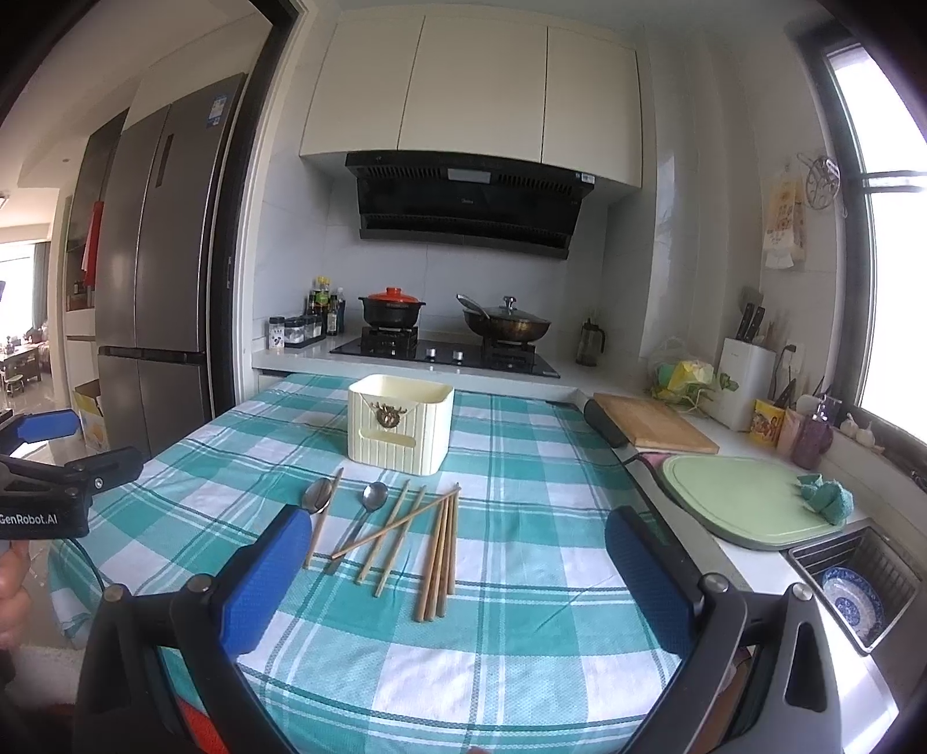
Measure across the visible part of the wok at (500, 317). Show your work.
Physical span ≈ 30.1 cm
Opposite edges: (464, 314), (549, 323)
Span in the image = √((549 - 464)² + (323 - 314)²) = 85 px
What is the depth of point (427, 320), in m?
1.548
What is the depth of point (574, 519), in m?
0.481
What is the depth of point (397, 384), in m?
0.659
